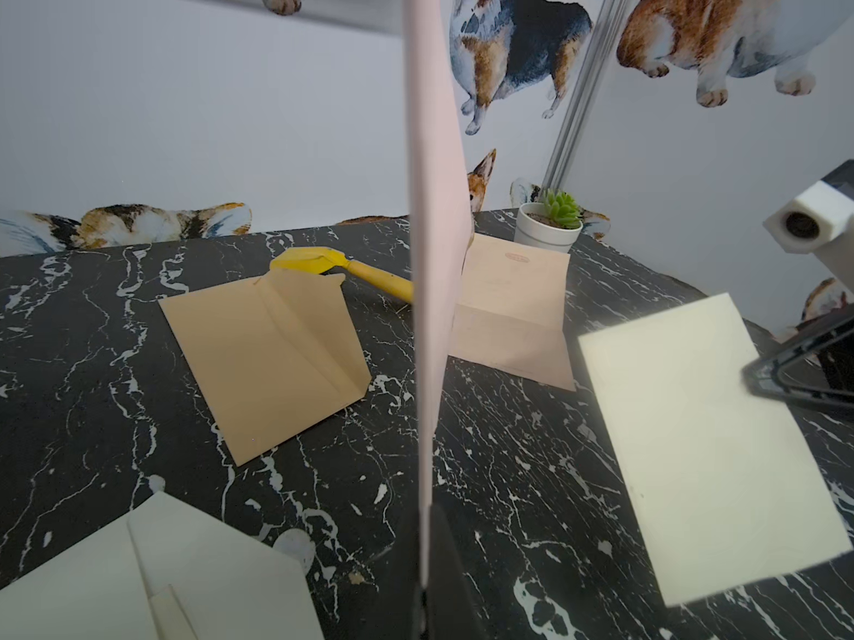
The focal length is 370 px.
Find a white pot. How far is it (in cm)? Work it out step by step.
Position in the image: (540, 235)
Edge pixels: (517, 220), (579, 233)
Apparent size = √((579 - 517)² + (233 - 220)²) = 63 px
Actual size ≈ 8.6 cm
Distance from the camera = focal length × actual size / apparent size = 370 × 8.6 / 63 = 50.5 cm
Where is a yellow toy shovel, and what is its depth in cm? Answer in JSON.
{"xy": [313, 260], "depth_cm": 43.9}
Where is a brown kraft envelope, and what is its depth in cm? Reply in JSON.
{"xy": [266, 333], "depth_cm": 36.8}
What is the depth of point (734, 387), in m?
0.210
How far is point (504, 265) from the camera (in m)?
0.496
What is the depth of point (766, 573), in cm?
19.2
